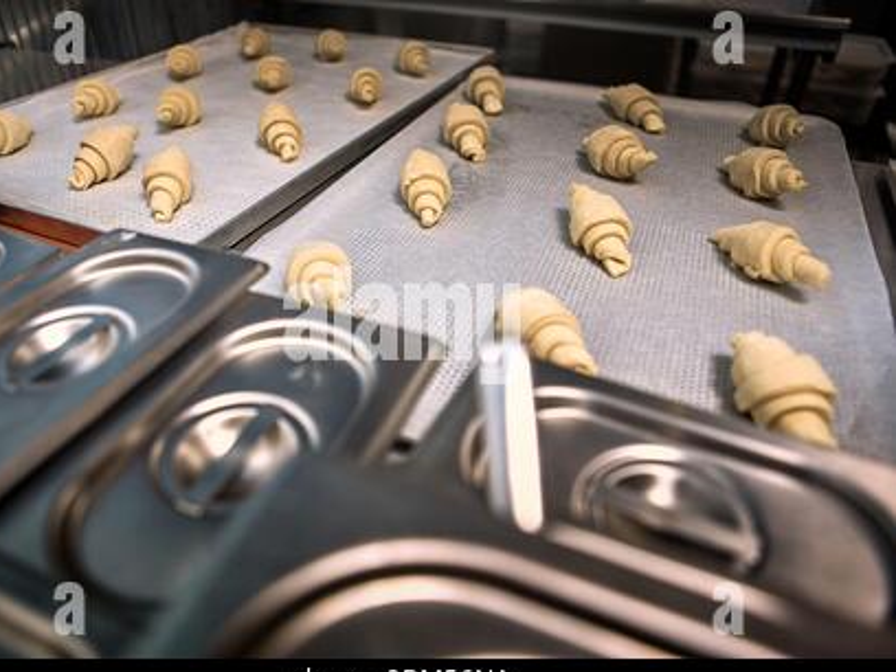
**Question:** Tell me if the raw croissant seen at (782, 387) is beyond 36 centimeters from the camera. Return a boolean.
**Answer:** True

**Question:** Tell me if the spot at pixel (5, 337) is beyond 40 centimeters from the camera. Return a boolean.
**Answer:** True

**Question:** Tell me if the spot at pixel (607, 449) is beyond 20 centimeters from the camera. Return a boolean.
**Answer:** True

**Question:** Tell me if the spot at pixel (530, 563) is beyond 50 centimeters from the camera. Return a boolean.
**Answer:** False

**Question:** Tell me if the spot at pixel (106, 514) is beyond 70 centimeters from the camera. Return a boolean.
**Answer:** False

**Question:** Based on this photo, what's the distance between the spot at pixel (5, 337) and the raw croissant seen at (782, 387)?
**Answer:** 48.4 centimeters

